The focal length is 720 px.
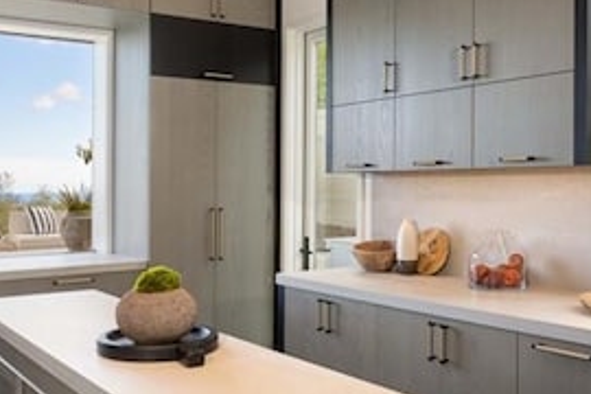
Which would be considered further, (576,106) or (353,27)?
(353,27)

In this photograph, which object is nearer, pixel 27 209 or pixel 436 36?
pixel 436 36

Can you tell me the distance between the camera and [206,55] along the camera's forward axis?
4.26 m

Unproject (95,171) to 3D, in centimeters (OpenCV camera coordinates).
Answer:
(-125, -16, 446)

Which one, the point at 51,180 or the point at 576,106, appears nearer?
the point at 576,106

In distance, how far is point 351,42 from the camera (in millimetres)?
3553

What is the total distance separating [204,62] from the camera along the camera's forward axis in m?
4.25

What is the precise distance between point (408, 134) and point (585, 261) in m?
0.92

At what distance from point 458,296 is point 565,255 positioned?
0.51 meters

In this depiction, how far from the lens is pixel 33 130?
4.30 m

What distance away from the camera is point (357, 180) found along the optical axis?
406 cm

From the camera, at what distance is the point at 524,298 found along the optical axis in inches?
106

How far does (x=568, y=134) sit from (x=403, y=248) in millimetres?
1062

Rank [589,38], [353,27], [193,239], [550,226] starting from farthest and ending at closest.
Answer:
[193,239], [353,27], [550,226], [589,38]

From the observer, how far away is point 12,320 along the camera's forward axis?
2240mm

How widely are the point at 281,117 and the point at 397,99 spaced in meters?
1.35

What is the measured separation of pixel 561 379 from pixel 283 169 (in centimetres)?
256

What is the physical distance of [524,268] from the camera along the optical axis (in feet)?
9.85

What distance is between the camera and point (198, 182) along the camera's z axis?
13.9 ft

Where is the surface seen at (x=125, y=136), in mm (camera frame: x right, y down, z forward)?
(-1023, -366, 4316)

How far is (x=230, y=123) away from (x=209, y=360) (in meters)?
2.69

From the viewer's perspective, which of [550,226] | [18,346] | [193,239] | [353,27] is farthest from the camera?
[193,239]

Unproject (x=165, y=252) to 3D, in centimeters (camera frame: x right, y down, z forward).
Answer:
(-74, 32, 411)
